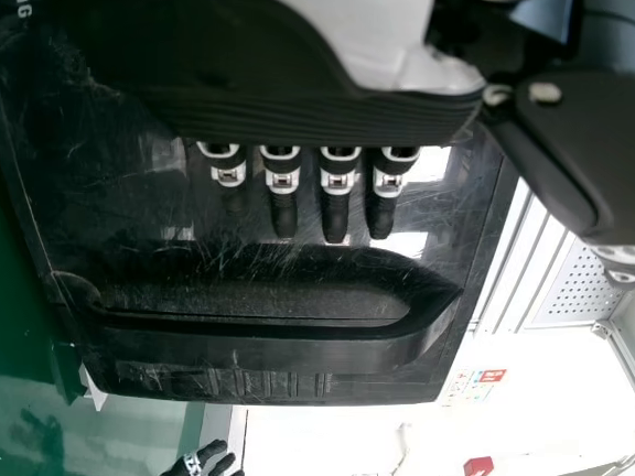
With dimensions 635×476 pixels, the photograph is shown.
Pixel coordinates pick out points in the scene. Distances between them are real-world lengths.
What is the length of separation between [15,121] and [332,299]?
6.69 inches

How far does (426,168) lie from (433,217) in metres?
0.025

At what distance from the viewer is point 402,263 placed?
0.670 feet

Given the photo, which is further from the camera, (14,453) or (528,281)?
(528,281)

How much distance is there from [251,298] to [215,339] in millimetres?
36

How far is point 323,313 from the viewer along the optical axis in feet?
0.719

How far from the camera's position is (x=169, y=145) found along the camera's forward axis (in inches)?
6.61

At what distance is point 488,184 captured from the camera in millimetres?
182

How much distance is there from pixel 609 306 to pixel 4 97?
1026 millimetres

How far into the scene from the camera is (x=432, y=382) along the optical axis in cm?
26.7

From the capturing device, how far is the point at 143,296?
0.692 ft

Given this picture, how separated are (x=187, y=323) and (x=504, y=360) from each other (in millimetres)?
991

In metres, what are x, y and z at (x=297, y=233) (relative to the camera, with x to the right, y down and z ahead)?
(-0.009, -0.002, 0.192)

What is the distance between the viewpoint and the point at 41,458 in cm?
22.2

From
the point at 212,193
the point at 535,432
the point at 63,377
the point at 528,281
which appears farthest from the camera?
the point at 535,432

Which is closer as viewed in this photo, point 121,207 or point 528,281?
point 121,207

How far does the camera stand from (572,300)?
31.18 inches

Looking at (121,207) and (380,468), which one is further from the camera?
(380,468)

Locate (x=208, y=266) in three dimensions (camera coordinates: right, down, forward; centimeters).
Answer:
(-5.1, 1.3, 20.1)

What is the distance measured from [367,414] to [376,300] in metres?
1.049

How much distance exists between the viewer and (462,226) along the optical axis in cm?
19.4

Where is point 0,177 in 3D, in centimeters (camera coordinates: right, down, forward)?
(-15.9, -3.0, 18.1)

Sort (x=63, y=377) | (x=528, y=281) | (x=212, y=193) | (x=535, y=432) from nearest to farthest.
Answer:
1. (x=212, y=193)
2. (x=63, y=377)
3. (x=528, y=281)
4. (x=535, y=432)
